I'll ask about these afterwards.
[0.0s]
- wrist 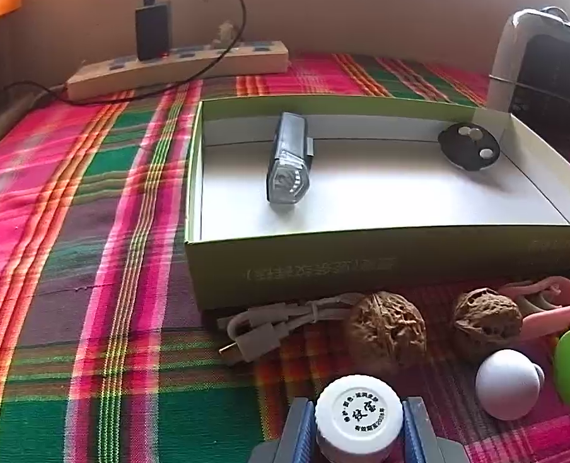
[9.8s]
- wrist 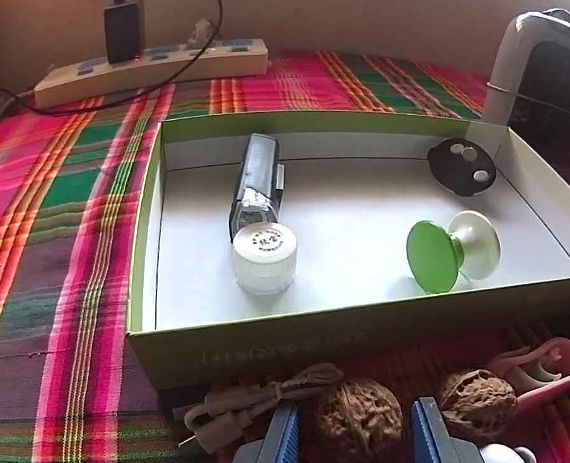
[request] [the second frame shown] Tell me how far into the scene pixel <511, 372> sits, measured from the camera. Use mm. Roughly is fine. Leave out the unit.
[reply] 123
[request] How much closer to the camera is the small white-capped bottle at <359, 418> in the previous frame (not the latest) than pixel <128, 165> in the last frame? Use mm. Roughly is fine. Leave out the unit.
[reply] 142
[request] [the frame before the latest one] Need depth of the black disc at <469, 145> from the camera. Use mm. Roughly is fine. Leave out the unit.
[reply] 248
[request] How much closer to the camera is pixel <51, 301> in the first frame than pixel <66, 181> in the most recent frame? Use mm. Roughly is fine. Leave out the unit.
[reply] 73
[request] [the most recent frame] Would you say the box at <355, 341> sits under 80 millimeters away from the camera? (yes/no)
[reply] no
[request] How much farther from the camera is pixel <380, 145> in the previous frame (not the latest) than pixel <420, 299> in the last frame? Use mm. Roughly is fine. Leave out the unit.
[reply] 150
